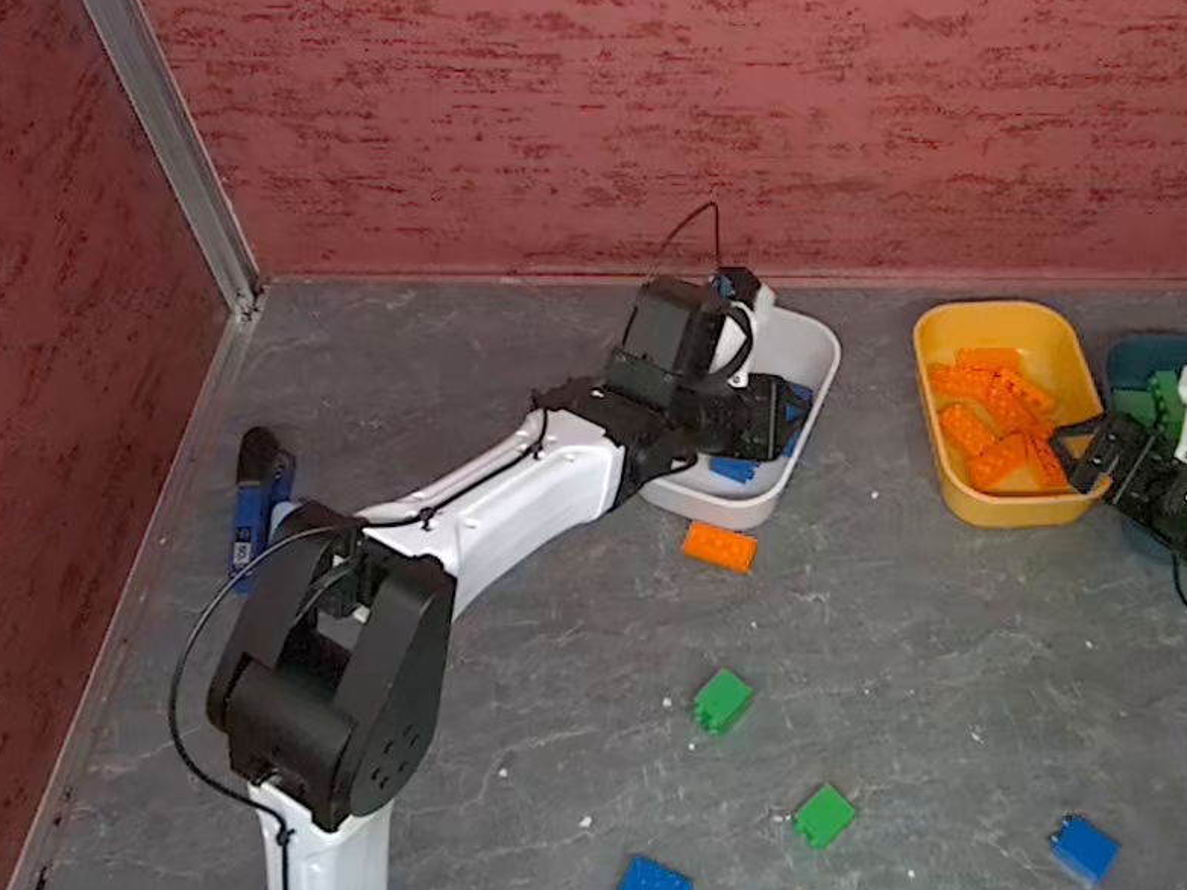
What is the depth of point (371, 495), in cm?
105.9
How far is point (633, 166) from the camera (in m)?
1.140
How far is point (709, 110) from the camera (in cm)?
108.7
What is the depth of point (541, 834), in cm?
85.7
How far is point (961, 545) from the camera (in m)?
1.030
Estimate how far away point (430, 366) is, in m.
1.162
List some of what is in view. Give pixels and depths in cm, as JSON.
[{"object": "orange lego loose", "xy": [1002, 391], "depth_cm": 112.0}, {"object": "green lego lowest", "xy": [828, 814], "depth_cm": 85.9}, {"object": "blue lego", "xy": [656, 889], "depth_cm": 81.3}, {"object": "blue lego", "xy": [1084, 846], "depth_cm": 85.6}, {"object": "orange lego near bin", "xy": [1005, 363], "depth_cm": 115.2}, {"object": "green lego large", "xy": [721, 697], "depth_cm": 90.4}]
